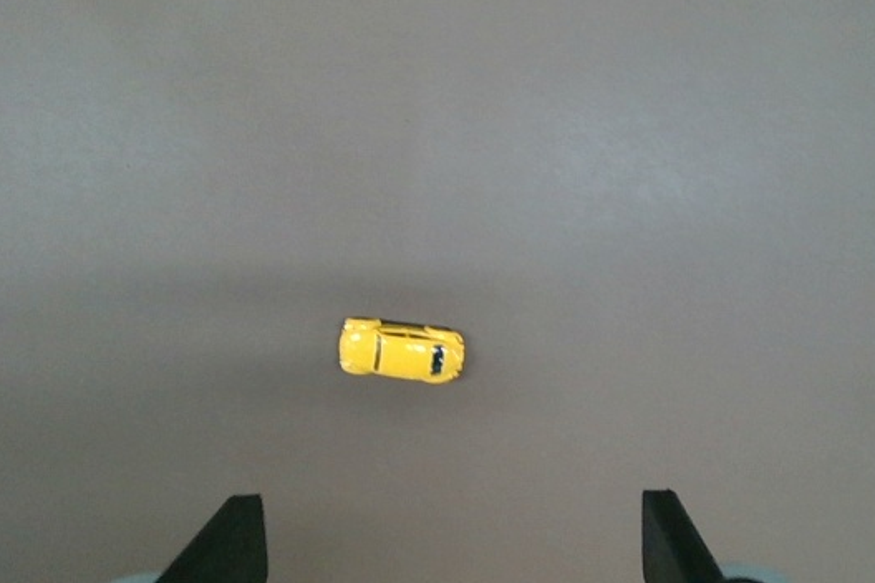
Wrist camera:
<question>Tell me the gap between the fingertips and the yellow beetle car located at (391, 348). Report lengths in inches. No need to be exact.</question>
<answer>14</answer>
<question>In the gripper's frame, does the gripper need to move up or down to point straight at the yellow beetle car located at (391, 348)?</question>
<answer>down</answer>
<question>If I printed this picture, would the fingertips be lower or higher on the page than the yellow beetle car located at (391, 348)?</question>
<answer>lower</answer>
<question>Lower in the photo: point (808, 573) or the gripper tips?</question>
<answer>point (808, 573)</answer>
